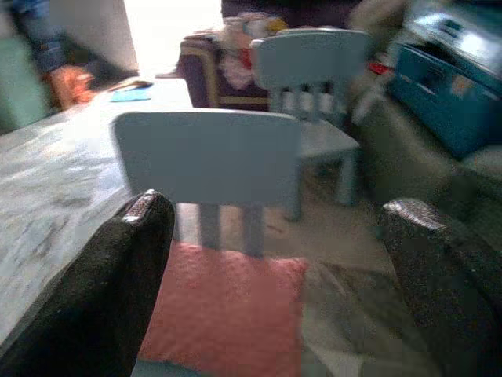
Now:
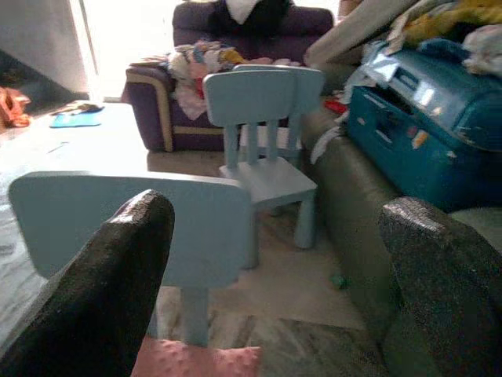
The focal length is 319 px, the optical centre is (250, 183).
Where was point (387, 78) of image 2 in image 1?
[433, 32]
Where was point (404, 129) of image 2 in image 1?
[448, 79]
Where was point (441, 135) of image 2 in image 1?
[486, 80]
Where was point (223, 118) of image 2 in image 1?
[272, 80]
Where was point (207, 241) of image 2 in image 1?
[265, 166]
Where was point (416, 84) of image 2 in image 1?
[463, 34]
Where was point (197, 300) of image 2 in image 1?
[254, 219]
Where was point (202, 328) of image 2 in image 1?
[259, 244]
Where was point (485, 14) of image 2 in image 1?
out of view
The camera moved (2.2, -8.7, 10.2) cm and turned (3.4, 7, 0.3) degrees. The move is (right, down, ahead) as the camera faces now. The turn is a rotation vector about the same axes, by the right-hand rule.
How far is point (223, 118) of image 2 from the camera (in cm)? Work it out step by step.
Match in image 1: (272, 80)
Lens distortion: small
With the camera's turn undone = (272, 80) rotated by (-3.4, -7, -0.3) degrees = (232, 101)
Parallax in y = 101 - 118 = -17 px
Pixels from centre = 101 - 183 = -82 px
Depth = (focal length * move down - pixels from centre * move ahead) / parallax = (319 * (-8.7) - (-82) * 10.2) / (-17) = (-2775.3 - (-836.4)) / (-17) = -1938.9 / (-17) = 114.1 cm
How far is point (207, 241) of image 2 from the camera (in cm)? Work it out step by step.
Match in image 1: (265, 166)
Lens distortion: small
With the camera's turn undone = (265, 166) rotated by (-3.4, -7, -0.3) degrees = (226, 185)
Parallax in y = 185 - 241 = -56 px
Pixels from centre = 185 - 183 = 2 px
Depth = (focal length * move down - pixels from centre * move ahead) / parallax = (319 * (-8.7) - 2 * 10.2) / (-56) = (-2775.3 - 20.4) / (-56) = -2795.7 / (-56) = 49.9 cm
